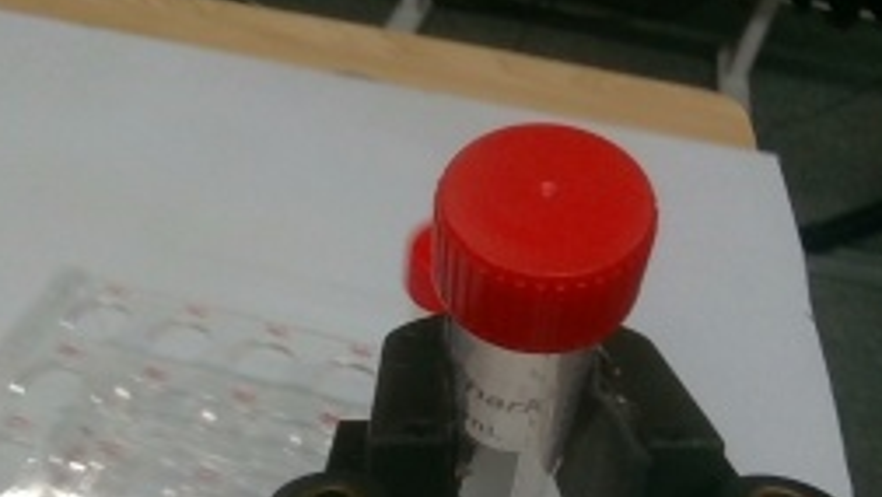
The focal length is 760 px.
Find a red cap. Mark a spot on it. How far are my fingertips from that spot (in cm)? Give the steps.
Where the fingertips would meet: pixel (496, 386), depth: about 11.2 cm
Red cap: pixel (544, 211), depth: about 6.1 cm
Forward = object depth - fingertip depth = 6.1 - 11.2 = -5.1 cm
Right of the fingertips: about 0.0 cm
Down from the fingertips: about -1.7 cm
Straight-line distance = sqrt(forward^2 + right^2 + down^2) = sqrt((-5.1)^2 + 0.0^2 + (-1.7)^2) = 5.4 cm
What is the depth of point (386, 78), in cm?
46.8
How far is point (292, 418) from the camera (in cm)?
19.4
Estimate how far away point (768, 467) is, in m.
0.28
